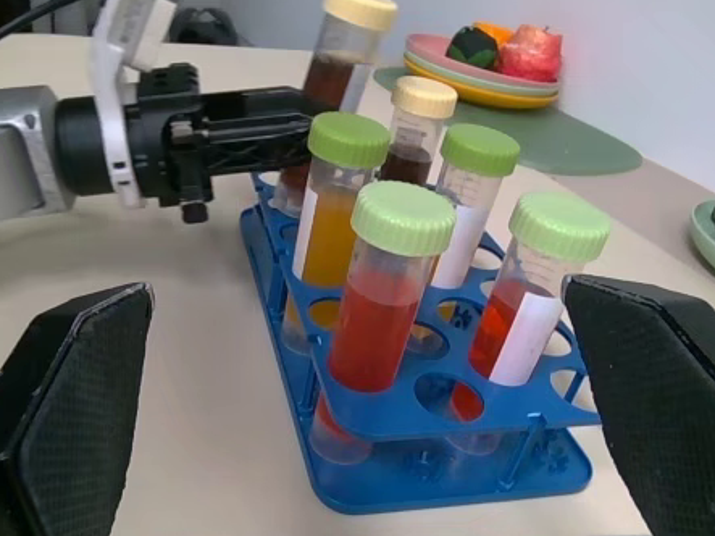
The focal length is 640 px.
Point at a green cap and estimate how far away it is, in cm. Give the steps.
Location: (401, 218)
Edges: (355, 205), (451, 232)
Size in the image = sqrt((451 - 355)^2 + (232 - 205)^2) = 100 px
True size ≈ 3.1 cm
Distance = focal length * true size / size in the image = 640 * 3.1 / 100 = 19.8 cm
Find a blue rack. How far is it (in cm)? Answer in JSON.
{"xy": [412, 472], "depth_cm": 25.6}
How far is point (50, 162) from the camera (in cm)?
28.7
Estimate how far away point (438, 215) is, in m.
0.200
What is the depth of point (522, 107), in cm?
73.9
